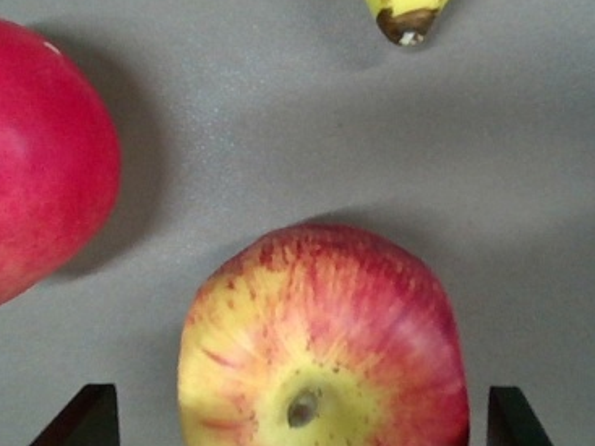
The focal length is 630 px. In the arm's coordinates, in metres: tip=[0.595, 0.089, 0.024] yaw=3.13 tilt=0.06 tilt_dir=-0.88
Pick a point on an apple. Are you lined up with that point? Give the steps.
Apple: pixel (325, 412)
Spot straight below the gripper: (303, 421)
Gap right in the picture ≈ 0.009 m
Gap up in the picture ≈ 0.016 m
Picture right, in the arm's axes = (cos(yaw), sin(yaw)) = (cos(3.13), sin(3.13)) = (-1.000, 0.012)
Picture up, in the arm's axes = (-sin(yaw), cos(yaw)) = (-0.012, -1.000)
Move = gap right · picture right + gap up · picture up = 0.009 · (-1.000, 0.012) + 0.016 · (-0.012, -1.000) = (-0.009, -0.016) m
Target = tip + move = (0.595, 0.089) + (-0.009, -0.016) = (0.586, 0.073) m
Distance to move = √((-0.009)² + (-0.016)²) = 0.018 m
Lined up (within 0.02 m)? 0.018 < 0.02, so yes
